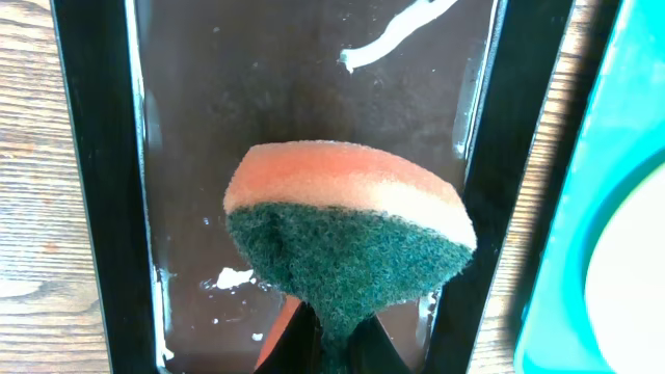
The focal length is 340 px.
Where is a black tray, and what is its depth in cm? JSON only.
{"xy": [99, 187], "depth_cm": 14.7}
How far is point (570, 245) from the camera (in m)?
0.21
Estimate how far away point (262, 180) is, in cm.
6.4
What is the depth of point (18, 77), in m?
0.16
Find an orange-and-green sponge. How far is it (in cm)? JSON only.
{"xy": [348, 234], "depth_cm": 6.4}
